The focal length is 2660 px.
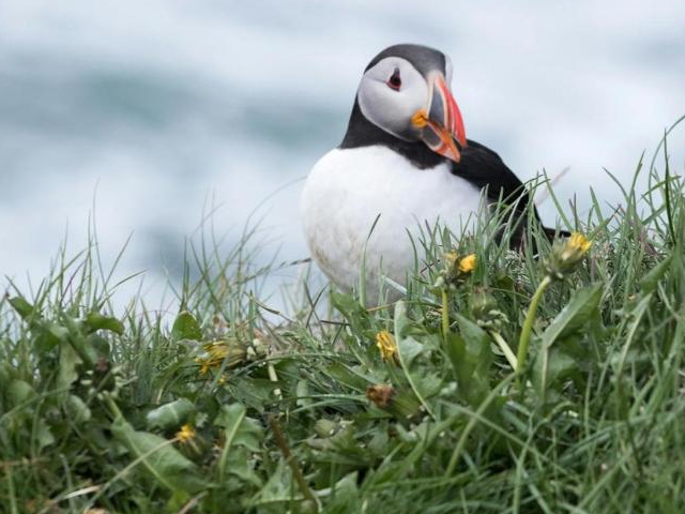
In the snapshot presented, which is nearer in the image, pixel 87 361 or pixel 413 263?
pixel 87 361

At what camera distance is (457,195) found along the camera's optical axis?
10.6 metres

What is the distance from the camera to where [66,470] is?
22.7ft

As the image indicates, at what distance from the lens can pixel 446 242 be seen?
9393mm

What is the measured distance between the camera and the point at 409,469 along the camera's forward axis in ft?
21.6

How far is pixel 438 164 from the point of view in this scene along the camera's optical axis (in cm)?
1082

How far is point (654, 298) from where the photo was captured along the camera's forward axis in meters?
7.97

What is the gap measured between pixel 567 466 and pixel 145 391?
6.08 ft

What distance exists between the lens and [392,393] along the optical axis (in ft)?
24.1

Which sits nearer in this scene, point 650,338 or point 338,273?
point 650,338

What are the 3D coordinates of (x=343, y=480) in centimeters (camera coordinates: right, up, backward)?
(0, -56, -667)

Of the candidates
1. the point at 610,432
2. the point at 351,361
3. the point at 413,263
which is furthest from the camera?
the point at 413,263

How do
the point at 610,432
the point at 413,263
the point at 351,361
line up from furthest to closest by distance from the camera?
1. the point at 413,263
2. the point at 351,361
3. the point at 610,432

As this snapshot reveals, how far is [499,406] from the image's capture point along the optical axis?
22.4 feet

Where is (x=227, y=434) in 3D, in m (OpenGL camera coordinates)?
(-0.32, -0.49, -7.36)

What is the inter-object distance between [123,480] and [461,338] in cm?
97

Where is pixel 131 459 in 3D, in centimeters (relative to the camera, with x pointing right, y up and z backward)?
(-57, -55, -725)

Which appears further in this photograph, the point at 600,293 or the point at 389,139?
the point at 389,139

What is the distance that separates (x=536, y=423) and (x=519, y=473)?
0.51 meters

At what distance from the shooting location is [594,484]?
6.41 meters

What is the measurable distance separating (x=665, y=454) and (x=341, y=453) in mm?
1155

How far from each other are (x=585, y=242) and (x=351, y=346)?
1139 mm

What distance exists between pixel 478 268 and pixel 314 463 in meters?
1.41
